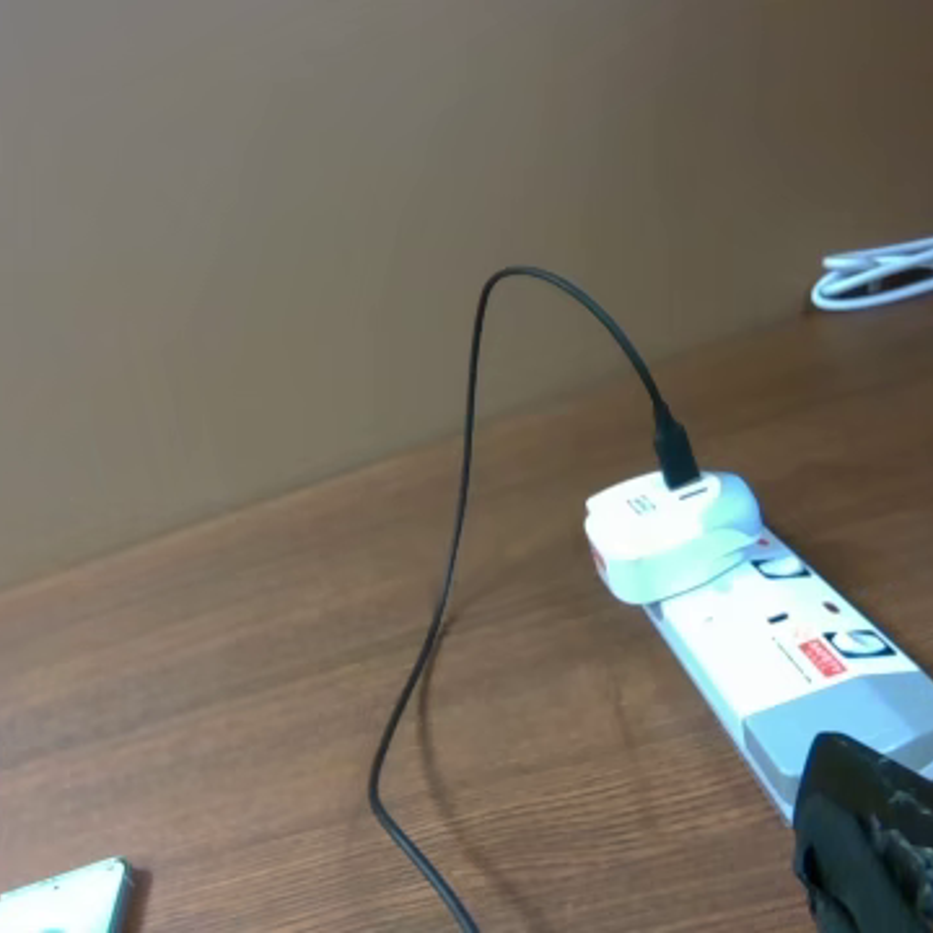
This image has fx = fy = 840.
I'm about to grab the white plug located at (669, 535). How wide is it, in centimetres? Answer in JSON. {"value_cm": 6.9}
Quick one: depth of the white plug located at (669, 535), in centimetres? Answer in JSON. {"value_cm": 33.8}
